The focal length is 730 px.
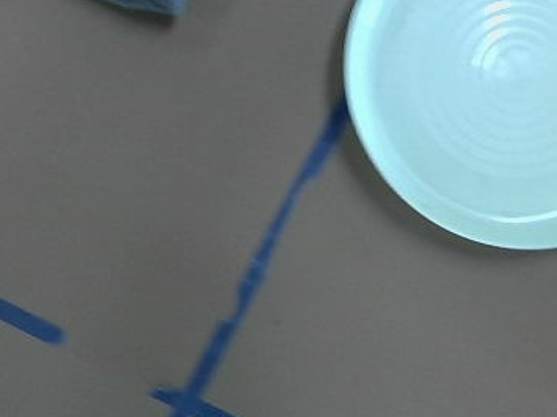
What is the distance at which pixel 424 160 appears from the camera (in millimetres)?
373

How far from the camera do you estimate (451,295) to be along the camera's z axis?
14.95 inches

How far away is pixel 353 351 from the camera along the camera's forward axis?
0.379 metres

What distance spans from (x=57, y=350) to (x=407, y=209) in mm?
194

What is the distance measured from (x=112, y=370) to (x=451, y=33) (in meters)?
0.247

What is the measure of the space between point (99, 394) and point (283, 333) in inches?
3.87

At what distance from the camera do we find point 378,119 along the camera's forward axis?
37.2 centimetres

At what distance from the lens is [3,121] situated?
1.231 feet

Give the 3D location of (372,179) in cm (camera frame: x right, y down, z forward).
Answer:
(4.9, -1.5, 37.8)

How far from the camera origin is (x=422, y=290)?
0.379 metres

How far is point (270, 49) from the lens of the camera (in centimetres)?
37.6

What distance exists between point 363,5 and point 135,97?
12.7 cm

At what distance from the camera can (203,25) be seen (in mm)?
376

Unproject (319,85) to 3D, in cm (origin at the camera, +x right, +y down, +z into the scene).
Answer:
(2.1, -6.5, 37.7)

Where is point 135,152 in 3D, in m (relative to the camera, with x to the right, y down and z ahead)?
(-0.074, -0.029, 0.377)

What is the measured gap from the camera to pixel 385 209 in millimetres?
378

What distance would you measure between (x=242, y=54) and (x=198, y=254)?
10.7 cm

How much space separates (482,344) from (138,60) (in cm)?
23.2
